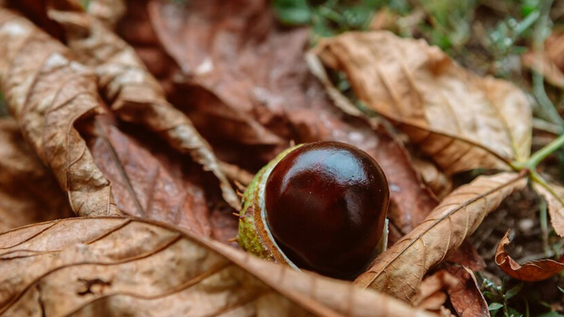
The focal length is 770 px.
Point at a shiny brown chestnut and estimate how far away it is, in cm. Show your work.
Position in the image: (317, 209)
Opposite edges: (242, 217), (387, 202)
Apparent span = √((387 − 242)² + (217 − 202)²) = 146 px
True span ≈ 3.6 cm
Depth = focal length × true span ÷ apparent span = 770 × 3.6 ÷ 146 = 19.0 cm
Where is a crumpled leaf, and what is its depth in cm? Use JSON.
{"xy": [80, 113], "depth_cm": 21.7}
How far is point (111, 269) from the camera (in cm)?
17.2
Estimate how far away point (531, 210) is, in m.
0.233
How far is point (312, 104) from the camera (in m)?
0.255
